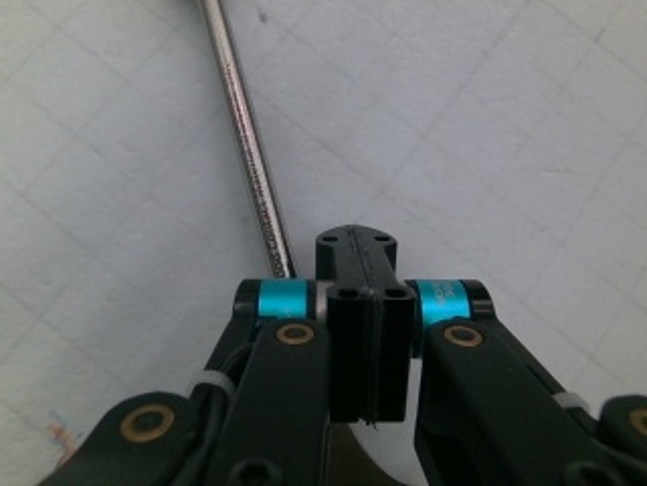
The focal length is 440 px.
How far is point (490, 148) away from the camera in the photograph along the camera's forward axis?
127mm

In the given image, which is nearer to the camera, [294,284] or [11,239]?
[294,284]

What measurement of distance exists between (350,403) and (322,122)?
3.00 inches

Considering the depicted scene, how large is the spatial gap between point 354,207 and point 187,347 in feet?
0.19

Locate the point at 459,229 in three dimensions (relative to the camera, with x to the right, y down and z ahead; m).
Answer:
(0.038, -0.004, 0.123)

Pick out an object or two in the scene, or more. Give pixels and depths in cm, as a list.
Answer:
- utensil (245, 142): 11.9 cm

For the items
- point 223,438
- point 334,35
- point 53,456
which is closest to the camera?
point 223,438

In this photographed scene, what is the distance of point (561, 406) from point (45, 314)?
11.2cm

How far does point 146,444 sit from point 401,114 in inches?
4.12

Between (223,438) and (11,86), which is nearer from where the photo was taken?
(223,438)

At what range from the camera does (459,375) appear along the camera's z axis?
0.200 feet

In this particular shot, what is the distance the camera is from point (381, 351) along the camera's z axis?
0.07m

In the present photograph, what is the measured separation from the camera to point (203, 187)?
116mm

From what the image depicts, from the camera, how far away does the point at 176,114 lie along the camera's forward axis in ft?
0.39

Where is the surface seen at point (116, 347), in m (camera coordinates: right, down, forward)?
(-0.052, 0.026, 0.108)

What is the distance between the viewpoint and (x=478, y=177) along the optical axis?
0.411 feet

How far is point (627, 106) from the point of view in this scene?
0.440 ft

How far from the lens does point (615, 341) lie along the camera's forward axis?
124 millimetres
